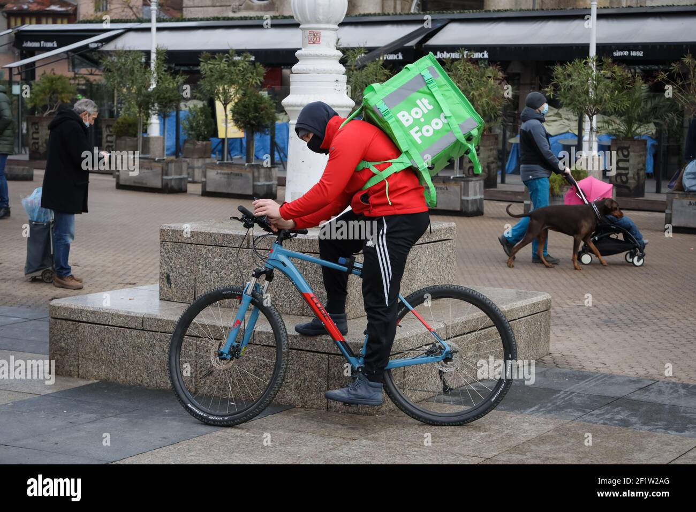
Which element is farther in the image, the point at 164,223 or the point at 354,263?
the point at 164,223

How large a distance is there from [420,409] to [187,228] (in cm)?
215

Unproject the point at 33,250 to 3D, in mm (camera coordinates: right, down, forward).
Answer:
(-3118, -56, 10367)

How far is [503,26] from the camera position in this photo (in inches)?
961

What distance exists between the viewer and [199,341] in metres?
5.87

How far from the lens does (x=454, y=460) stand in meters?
4.94

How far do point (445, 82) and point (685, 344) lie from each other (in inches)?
144

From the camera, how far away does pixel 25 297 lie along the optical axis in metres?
9.63

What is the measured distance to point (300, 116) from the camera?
17.8 ft

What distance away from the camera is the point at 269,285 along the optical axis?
6328 millimetres

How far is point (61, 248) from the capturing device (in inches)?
392

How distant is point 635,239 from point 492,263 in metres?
1.70

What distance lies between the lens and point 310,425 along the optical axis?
5.54m

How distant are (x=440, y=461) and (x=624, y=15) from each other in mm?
19951

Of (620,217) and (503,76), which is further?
(503,76)

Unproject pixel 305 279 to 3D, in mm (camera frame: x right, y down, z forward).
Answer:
(-256, 140, 6297)

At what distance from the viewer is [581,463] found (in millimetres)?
4898

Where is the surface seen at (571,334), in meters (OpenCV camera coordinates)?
(1.79, 0.63, 8.39)

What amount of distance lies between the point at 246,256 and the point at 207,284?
0.35 m

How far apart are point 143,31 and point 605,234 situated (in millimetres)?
21226
